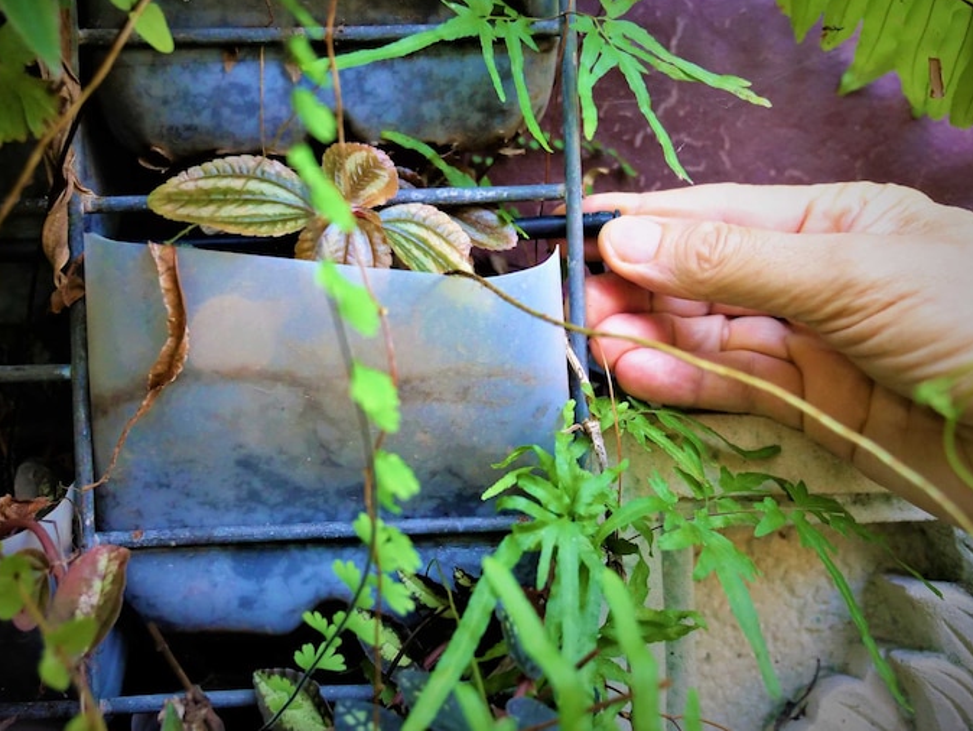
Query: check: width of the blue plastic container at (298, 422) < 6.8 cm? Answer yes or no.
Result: no
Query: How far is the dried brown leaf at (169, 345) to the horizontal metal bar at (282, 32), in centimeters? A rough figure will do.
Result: 9 cm
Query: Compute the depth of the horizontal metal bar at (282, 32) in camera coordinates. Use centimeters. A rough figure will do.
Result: 27 cm
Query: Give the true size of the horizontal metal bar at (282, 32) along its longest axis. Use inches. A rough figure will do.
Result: 5 in
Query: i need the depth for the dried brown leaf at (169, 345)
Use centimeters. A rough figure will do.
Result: 26 cm
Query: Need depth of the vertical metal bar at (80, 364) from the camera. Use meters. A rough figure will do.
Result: 0.27 m
